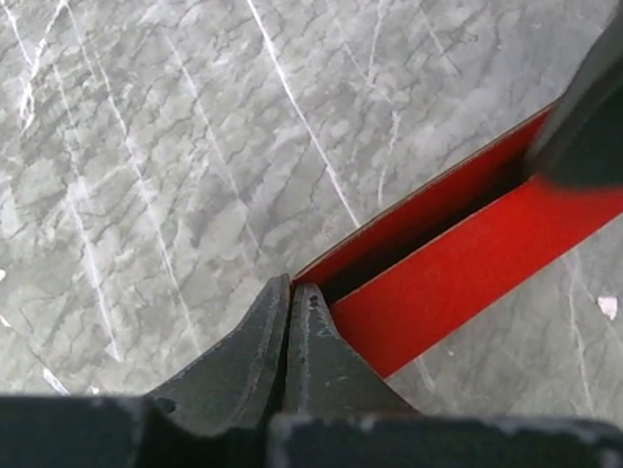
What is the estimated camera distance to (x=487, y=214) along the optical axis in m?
0.165

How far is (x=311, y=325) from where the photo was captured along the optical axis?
112 mm

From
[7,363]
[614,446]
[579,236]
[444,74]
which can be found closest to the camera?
[614,446]

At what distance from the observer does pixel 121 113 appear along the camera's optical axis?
10.53 inches

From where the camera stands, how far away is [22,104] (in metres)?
0.267

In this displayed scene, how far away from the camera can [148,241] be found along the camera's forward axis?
0.816 feet

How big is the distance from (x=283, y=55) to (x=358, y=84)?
37 millimetres

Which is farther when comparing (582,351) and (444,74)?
(444,74)

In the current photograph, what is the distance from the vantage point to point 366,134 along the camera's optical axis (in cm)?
26.9

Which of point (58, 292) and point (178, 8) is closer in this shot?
point (58, 292)

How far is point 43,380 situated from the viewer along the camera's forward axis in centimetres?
22.9

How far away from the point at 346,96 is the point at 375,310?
0.466ft

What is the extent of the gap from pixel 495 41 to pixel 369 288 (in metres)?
0.182

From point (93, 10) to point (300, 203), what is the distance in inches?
5.37

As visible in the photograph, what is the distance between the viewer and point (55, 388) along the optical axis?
0.750 feet

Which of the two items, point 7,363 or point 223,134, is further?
point 223,134

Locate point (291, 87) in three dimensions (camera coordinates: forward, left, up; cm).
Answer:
(27.5, 0.9, 6.6)

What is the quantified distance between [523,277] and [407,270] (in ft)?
0.110

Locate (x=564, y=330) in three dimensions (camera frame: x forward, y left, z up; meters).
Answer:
(0.243, -0.101, -0.038)

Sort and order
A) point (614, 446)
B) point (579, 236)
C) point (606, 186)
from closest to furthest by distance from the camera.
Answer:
point (614, 446) < point (606, 186) < point (579, 236)

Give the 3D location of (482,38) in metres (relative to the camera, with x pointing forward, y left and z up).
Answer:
(0.288, -0.081, 0.093)

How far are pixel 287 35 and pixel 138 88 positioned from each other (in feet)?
0.237

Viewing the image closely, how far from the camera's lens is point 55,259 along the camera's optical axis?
24.5cm
